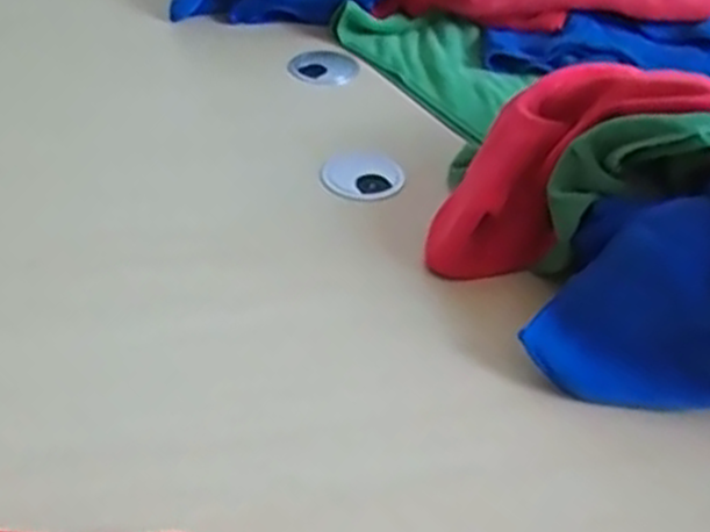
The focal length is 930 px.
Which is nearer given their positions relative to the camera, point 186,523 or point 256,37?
point 186,523

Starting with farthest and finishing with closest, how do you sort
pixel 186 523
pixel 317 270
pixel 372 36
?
pixel 372 36, pixel 317 270, pixel 186 523

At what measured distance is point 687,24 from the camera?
982 millimetres

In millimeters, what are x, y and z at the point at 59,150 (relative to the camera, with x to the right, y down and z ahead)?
(-229, -90, 708)

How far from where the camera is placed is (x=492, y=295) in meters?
0.672

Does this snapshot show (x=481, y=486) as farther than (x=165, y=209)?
No

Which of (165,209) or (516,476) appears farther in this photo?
(165,209)

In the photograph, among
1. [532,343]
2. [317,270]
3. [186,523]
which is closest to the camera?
[186,523]

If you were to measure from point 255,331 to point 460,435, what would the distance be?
15.0 cm

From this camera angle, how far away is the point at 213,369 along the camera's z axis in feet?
1.920

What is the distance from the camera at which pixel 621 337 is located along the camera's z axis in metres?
0.574

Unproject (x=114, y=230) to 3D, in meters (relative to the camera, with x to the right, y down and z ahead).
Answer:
(-0.174, -0.026, 0.663)

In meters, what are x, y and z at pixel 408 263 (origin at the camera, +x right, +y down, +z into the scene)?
(0.040, -0.002, 0.697)

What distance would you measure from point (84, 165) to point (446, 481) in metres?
0.367

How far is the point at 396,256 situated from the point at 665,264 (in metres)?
0.206

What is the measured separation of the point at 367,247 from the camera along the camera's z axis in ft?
2.317

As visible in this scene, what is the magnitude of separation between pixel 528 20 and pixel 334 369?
0.542 meters

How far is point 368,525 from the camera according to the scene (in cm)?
51.6

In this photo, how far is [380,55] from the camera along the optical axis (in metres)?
0.977

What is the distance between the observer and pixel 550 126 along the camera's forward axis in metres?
0.692

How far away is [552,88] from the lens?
715 millimetres

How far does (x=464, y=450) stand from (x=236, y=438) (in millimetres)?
137

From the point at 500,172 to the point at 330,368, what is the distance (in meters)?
0.197
